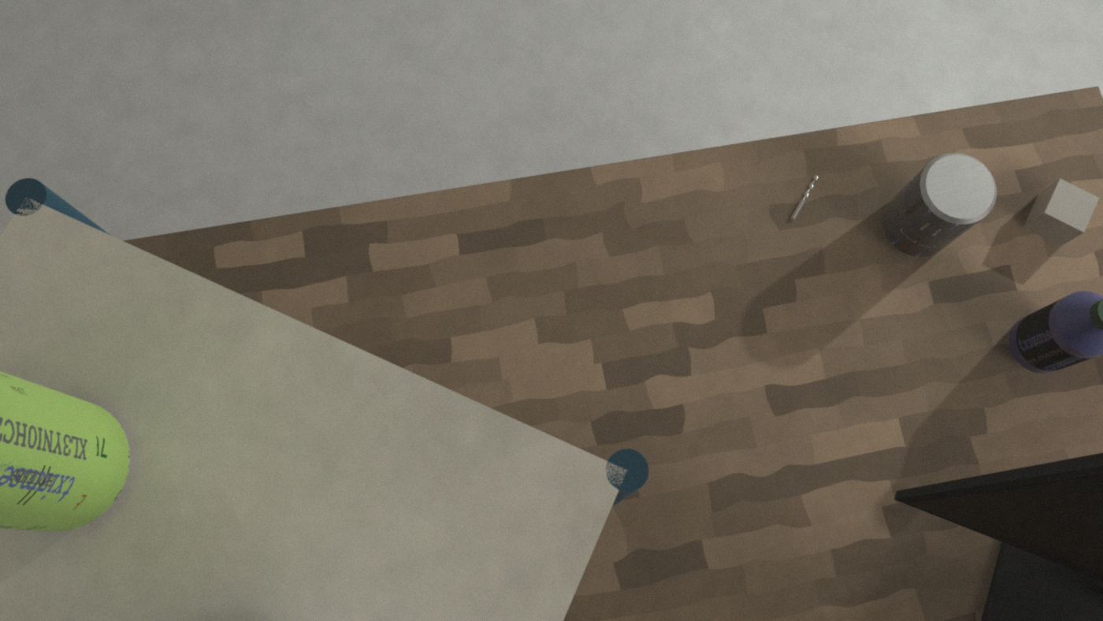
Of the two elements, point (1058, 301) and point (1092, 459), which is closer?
point (1092, 459)

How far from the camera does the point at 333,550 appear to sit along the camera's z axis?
0.380 meters

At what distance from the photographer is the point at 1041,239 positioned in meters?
1.006

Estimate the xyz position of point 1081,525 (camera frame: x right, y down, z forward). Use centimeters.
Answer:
(36.7, 14.9, 65.0)

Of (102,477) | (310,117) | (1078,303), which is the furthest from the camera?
(310,117)

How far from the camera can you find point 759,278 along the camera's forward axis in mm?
991

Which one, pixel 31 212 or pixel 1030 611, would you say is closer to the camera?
pixel 31 212

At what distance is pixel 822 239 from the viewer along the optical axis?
3.291 ft

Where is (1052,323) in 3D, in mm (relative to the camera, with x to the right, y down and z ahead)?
(478, 12, 895)

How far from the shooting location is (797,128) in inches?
74.42

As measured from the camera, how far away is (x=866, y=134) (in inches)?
40.75

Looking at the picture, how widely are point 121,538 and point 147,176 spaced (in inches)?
64.10

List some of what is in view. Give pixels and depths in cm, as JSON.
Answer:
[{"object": "block", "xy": [1061, 212], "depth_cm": 96.8}]

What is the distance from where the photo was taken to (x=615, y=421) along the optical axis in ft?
3.117

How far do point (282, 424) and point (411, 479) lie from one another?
0.059 meters

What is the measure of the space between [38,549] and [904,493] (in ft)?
2.163

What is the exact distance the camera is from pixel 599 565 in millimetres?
914

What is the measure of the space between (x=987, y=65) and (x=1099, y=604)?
53.10 inches
